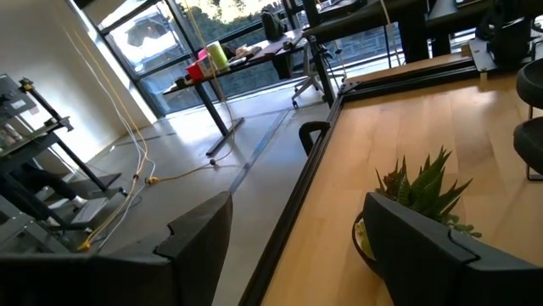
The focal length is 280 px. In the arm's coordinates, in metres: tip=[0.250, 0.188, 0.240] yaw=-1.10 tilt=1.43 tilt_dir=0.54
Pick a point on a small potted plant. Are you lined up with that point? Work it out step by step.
Small potted plant: at (416, 195)
Going straight down, the gripper lands: below the image
Error right in the image: about 0.088 m
Error up in the image: about 0.151 m
Image right, in the arm's axes = (cos(yaw), sin(yaw)) = (cos(-1.10), sin(-1.10)) = (0.454, -0.891)
Image up, in the arm's axes = (-sin(yaw), cos(yaw)) = (0.891, 0.454)
Move = error right * image right + error up * image up = 0.088 * (0.454, -0.891) + 0.151 * (0.891, 0.454) = (0.174, -0.010) m
Target = tip + move = (0.250, 0.188) + (0.174, -0.010) = (0.424, 0.178) m
Distance to move = sqrt(0.174^2 + (-0.010)^2) = 0.174 m
Lined up (within 0.02 m)? 0.174 >= 0.02, so no
